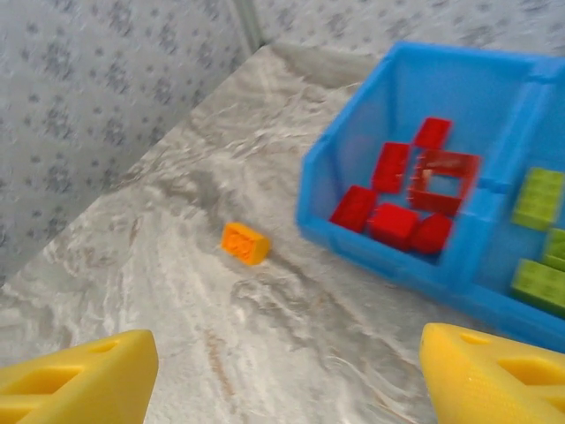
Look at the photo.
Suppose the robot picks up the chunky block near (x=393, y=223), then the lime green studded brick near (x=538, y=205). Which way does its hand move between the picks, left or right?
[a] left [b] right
b
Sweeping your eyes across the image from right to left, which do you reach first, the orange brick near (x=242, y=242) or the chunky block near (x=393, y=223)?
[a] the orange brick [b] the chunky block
b
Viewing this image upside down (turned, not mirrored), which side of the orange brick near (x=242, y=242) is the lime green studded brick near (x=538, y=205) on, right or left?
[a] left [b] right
a
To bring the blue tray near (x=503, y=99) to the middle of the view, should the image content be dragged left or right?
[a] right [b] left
b
